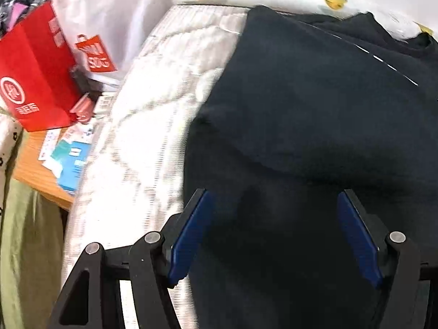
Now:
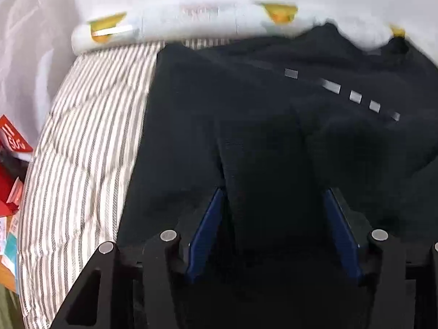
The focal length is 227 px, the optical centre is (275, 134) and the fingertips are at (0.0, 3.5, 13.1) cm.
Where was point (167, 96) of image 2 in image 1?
[254, 38]
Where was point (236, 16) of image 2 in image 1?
out of view
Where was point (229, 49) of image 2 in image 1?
[299, 18]
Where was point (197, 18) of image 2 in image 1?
out of view
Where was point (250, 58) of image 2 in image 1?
[317, 26]
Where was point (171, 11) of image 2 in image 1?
out of view
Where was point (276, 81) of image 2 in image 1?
[340, 43]
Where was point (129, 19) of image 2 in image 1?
out of view
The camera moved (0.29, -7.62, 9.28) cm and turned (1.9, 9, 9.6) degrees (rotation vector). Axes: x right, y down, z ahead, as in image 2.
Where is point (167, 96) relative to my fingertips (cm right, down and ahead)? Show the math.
Same point in image 1: (254, 38)
Lens distortion: too large to triangulate
Depth ≈ 15.6 cm
Right of the camera ≈ -8.2 cm
Down from the camera ≈ -2.9 cm
Offset = (right, down, depth) − fingertips = (-8.2, -2.9, 15.6) − (0.0, 3.5, 13.1) = (-8.2, -6.4, 2.5) cm
Between the fingers? no
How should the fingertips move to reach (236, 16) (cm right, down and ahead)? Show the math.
Same point in image 1: out of view, so can't triangulate
Depth ≈ 25.7 cm
Right of the camera ≈ -5.0 cm
Down from the camera ≈ -14.9 cm
Offset = (right, down, depth) − fingertips = (-5.0, -14.9, 25.7) − (0.0, 3.5, 13.1) = (-5.0, -18.4, 12.6) cm
Between the fingers? no
